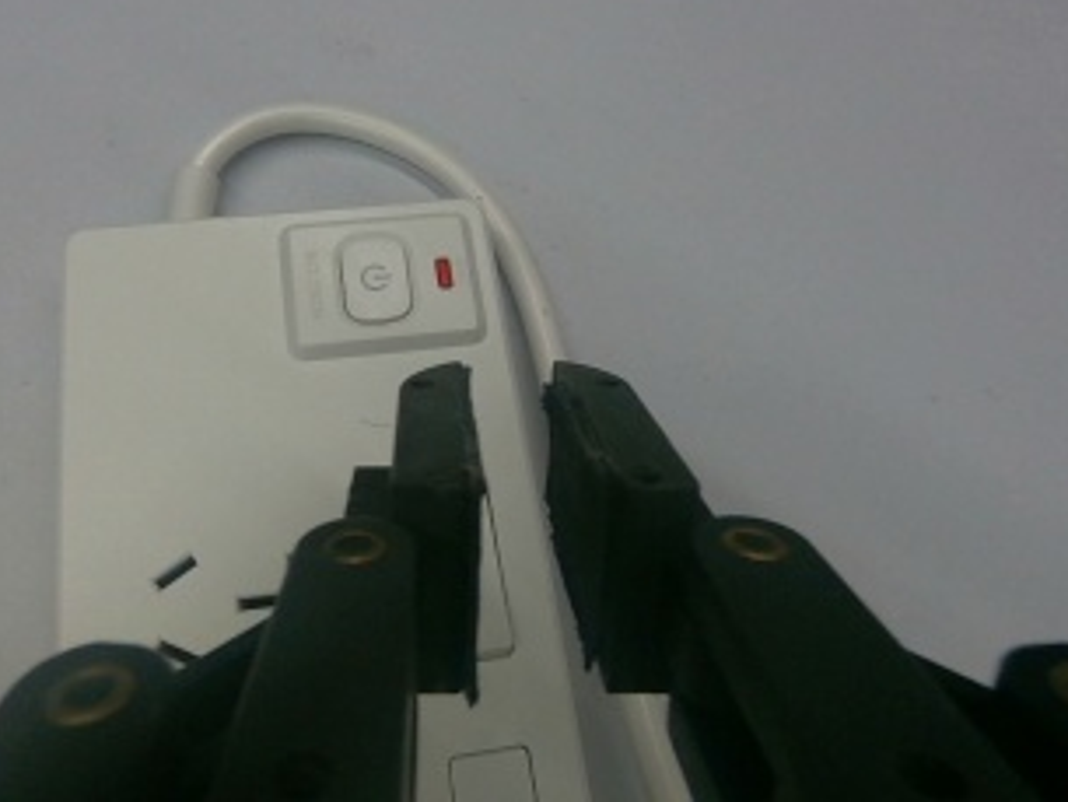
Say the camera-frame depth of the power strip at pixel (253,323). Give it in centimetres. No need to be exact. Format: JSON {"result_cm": 15}
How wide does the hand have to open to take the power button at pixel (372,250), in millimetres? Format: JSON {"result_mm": 12}
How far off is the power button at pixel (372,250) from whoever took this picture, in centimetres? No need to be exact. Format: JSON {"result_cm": 15}
